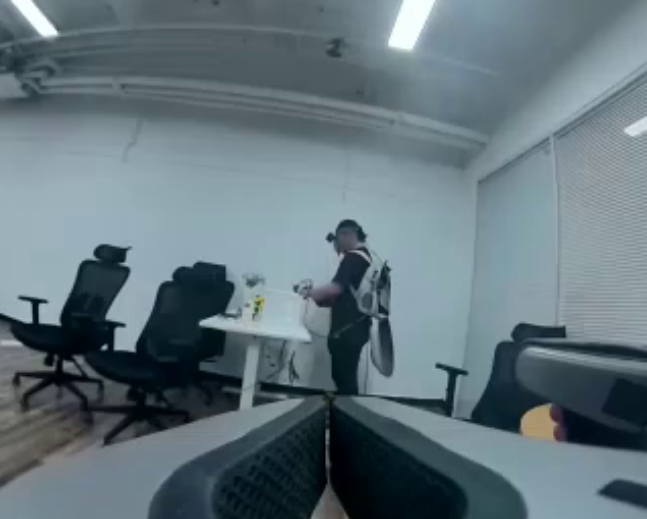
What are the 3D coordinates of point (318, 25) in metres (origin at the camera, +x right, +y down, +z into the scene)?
(-0.055, -2.438, 2.712)

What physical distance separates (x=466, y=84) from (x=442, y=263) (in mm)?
1888

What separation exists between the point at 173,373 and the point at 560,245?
2.52 m

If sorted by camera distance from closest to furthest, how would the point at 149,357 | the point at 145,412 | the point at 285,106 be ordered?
the point at 145,412 → the point at 149,357 → the point at 285,106

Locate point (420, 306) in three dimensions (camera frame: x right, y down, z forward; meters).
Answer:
(0.946, 0.464, 2.920)

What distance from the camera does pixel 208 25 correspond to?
2000 millimetres

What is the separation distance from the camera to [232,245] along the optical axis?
9.512 feet

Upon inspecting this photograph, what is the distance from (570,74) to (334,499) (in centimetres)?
311.5

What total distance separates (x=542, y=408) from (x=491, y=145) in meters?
2.71

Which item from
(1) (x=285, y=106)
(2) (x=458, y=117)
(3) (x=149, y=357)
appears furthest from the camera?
(2) (x=458, y=117)

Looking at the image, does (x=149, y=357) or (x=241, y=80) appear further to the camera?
(x=241, y=80)

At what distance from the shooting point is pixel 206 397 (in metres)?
2.30

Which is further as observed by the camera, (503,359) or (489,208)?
(489,208)

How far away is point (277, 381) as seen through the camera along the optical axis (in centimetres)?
281.1

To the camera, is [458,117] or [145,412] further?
[458,117]

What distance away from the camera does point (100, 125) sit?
9.649 ft

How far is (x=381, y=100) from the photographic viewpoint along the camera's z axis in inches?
123.90

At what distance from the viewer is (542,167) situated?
197.5cm

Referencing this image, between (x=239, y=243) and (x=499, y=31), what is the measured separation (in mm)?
3175

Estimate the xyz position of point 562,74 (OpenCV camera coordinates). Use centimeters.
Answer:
(182.7, -139.9, 175.6)

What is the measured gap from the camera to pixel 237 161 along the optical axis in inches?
118.81

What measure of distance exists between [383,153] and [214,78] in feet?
6.97

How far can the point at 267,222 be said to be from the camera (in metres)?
2.95
